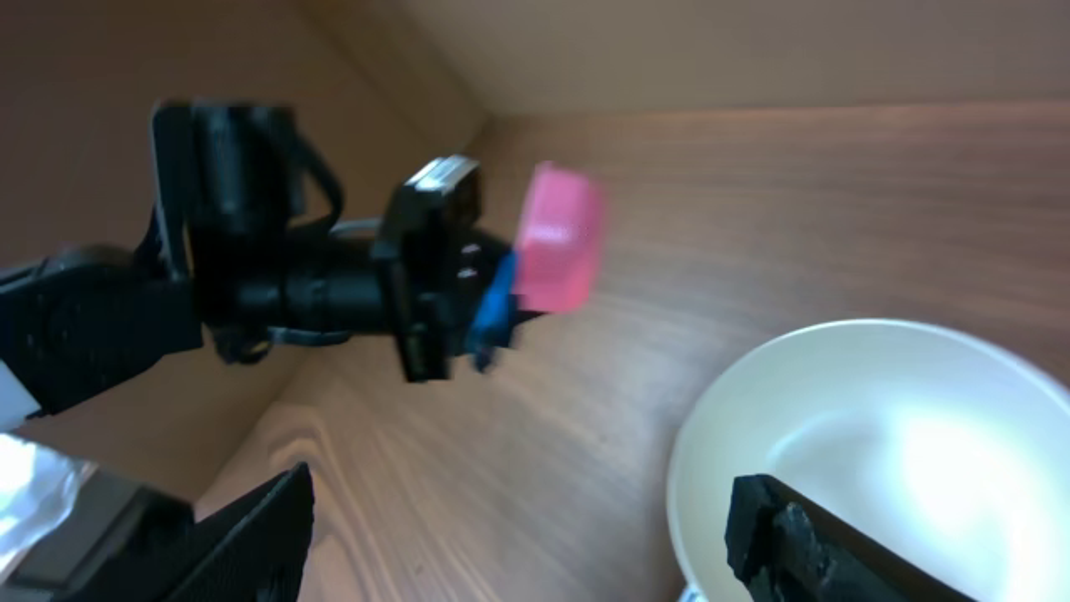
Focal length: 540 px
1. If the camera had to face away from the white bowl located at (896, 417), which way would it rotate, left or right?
left
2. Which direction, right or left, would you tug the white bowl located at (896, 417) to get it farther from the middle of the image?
right
